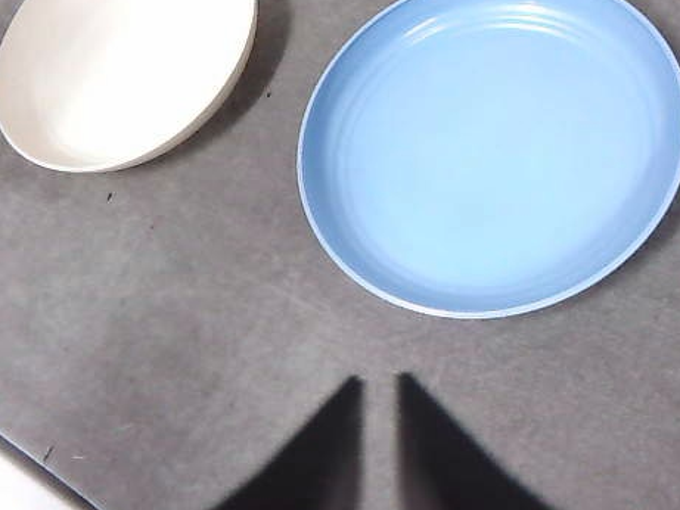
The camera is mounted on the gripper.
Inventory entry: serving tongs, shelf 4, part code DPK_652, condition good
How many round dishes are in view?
There are two round dishes in view.
Give me the depth of the blue plate located at column 497, row 143. (in cm) Leave out the unit.
35.2
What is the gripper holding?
The gripper isn't holding anything.
What's the depth to the spot at pixel column 71, row 184, in cm? Leave out the unit.
45.4
The spot at pixel column 645, row 304 and the blue plate located at column 497, row 143: distance, in cm? Leave out the unit.
11.2
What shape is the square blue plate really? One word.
Round
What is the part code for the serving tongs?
The part code for the serving tongs is DPK_652.
